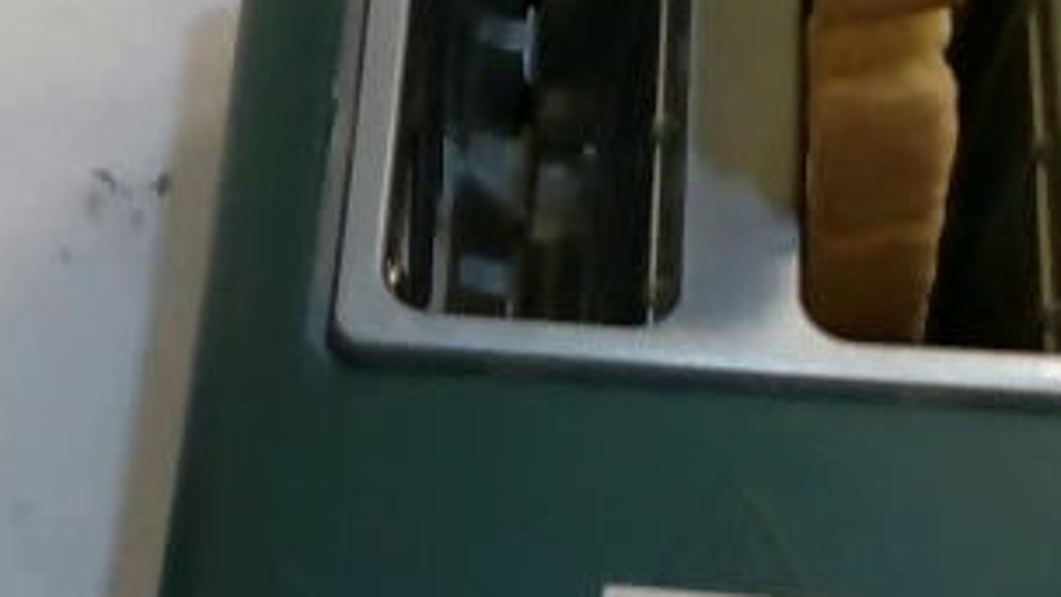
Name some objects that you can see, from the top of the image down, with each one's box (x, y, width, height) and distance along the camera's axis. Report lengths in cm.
- bread slice: [806, 14, 150, 220], 23.3 cm
- bread slice: [806, 216, 136, 130], 24.7 cm

